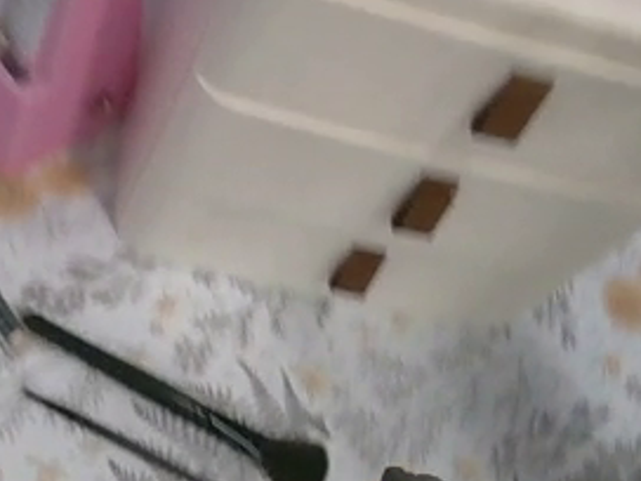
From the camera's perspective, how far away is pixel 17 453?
0.512 metres

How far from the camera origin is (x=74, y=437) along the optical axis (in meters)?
0.529

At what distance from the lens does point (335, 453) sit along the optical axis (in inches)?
23.36

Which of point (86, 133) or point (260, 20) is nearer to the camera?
point (260, 20)

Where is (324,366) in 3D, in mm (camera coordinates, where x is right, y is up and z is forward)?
(1, -76, 620)

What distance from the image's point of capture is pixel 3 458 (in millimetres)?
507

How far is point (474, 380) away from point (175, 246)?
0.686 feet

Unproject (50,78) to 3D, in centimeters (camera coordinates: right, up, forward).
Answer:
(-14.7, 8.8, 54.8)

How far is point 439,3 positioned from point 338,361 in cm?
25.0

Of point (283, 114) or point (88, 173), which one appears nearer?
point (283, 114)

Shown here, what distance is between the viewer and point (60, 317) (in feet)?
1.842

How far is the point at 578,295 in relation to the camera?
2.403 ft

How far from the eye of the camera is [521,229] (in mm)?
582

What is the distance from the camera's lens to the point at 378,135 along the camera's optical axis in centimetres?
50.8

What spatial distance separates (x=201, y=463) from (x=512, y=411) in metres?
0.212

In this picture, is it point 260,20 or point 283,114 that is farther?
point 283,114

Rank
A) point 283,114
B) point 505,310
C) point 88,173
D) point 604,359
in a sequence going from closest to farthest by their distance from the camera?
point 283,114 < point 88,173 < point 505,310 < point 604,359

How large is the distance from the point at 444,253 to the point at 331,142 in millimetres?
125

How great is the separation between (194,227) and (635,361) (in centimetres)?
32.5

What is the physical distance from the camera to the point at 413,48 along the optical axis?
0.461m

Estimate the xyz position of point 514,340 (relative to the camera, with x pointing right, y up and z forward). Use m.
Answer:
(0.121, -0.067, 0.691)

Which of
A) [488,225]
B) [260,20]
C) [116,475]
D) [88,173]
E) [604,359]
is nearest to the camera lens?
[260,20]

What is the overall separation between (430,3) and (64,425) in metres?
0.278
